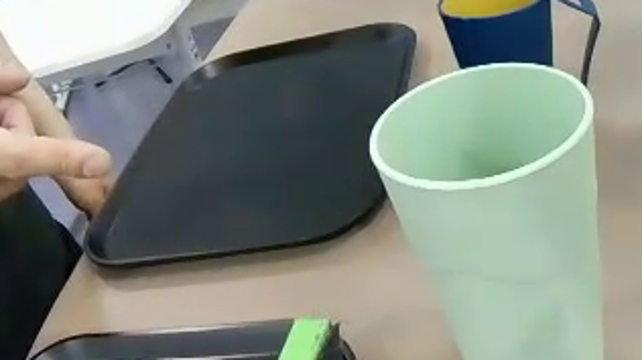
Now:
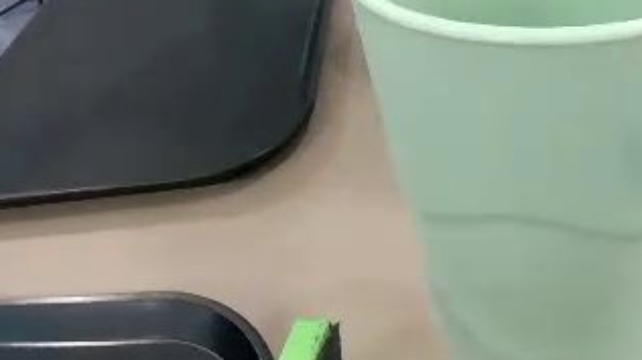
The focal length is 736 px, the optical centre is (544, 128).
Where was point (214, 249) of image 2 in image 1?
[316, 289]
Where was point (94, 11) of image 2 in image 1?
[213, 102]
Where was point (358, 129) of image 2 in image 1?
hidden
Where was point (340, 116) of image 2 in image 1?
hidden
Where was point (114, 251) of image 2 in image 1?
[245, 293]
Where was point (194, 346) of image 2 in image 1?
hidden
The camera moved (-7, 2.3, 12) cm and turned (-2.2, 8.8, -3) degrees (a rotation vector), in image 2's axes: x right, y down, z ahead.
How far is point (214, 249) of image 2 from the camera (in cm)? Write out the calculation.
In image 1: (316, 289)
Lens distortion: too large to triangulate
Estimated depth ≈ 30.1 cm
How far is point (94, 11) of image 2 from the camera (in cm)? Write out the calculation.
In image 1: (213, 102)
Lens distortion: too large to triangulate
Estimated depth ≈ 51.5 cm
